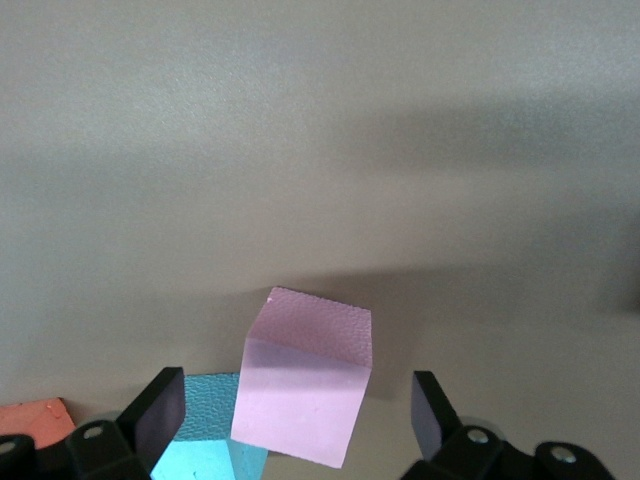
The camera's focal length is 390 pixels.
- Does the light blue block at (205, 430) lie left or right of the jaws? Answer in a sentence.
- It's left for the light blue block at (205, 430).
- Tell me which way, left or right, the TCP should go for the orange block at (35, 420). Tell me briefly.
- Left for the orange block at (35, 420).
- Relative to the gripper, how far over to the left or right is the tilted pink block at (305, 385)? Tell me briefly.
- About 0.002 m to the right, I think.
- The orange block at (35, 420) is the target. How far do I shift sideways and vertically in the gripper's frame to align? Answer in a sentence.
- The in-plane displacement from the gripper axis to the orange block at (35, 420) amounts to 0.181 m to the left and 0.062 m down.
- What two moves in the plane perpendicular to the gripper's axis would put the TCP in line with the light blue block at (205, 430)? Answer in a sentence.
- Go 0.053 m to the left and 0.042 m down.
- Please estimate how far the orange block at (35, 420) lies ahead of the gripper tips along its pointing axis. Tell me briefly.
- 0.086 m from the fingertips.
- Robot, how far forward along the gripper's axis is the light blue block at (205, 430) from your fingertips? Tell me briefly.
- Roughly 0.040 m ahead of the tips.
